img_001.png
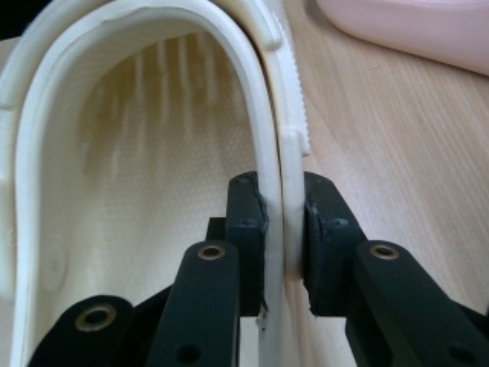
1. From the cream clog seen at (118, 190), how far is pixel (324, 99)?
12cm
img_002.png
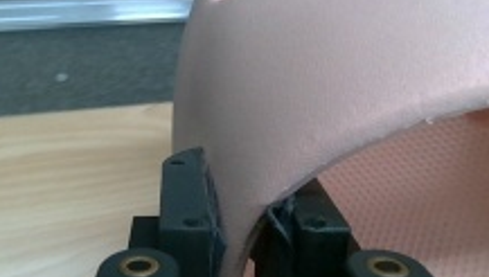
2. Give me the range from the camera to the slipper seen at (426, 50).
8cm
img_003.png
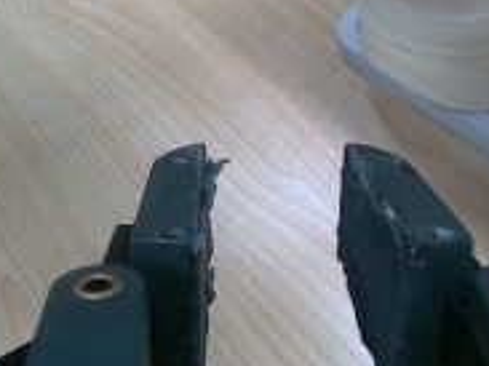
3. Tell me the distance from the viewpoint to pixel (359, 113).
27cm
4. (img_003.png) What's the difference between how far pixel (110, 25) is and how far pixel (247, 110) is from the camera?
6cm
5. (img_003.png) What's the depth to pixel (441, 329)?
8cm
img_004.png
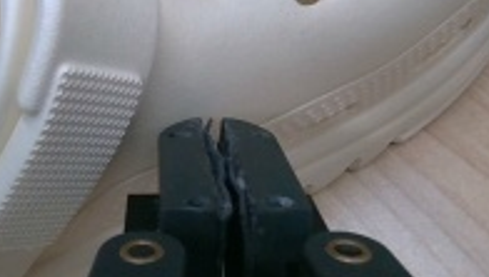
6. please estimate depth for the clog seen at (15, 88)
8cm
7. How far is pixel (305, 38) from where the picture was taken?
12cm
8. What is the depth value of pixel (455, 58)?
16cm
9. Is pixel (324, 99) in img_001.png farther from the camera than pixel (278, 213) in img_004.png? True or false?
true
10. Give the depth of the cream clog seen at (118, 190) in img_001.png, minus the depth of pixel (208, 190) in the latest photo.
9cm
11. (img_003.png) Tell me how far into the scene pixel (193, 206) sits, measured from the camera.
8cm
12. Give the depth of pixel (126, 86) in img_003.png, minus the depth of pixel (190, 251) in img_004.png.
24cm
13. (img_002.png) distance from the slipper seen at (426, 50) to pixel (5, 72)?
117cm
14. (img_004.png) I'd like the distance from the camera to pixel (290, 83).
12cm
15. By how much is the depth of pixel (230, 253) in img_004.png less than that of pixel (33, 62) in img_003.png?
27cm
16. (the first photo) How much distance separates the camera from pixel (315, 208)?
8cm
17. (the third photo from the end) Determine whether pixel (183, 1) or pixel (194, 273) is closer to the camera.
pixel (194, 273)
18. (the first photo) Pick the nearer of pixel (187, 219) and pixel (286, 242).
pixel (286, 242)
